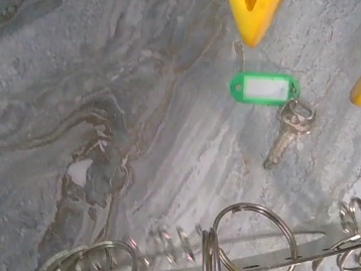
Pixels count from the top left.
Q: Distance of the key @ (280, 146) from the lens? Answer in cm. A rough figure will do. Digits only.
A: 27
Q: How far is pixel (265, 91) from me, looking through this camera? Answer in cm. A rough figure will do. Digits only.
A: 28
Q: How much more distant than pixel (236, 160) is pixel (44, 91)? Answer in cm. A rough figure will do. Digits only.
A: 5
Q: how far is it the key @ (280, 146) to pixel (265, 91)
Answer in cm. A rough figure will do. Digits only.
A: 4
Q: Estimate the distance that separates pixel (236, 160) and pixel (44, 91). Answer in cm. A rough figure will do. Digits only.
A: 17
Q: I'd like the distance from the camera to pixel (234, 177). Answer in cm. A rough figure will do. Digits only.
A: 28
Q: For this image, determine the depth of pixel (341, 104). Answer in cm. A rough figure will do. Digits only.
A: 27
